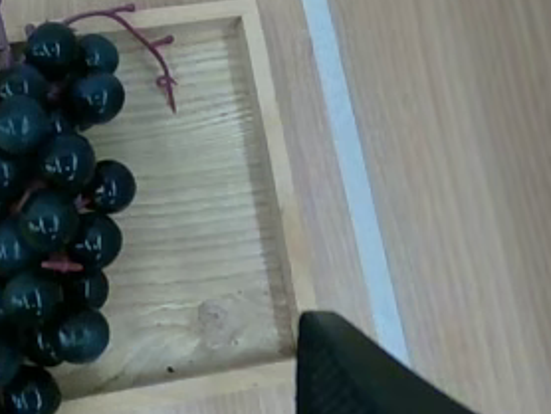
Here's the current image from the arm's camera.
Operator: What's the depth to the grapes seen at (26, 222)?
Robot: Approximately 25.9 centimeters.
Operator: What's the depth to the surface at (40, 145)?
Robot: Approximately 26.0 centimeters.
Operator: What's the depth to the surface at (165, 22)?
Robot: Approximately 31.9 centimeters.
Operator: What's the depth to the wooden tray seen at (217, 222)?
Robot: Approximately 33.0 centimeters.
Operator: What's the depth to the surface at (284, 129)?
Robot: Approximately 35.1 centimeters.
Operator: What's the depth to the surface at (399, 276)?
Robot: Approximately 35.6 centimeters.
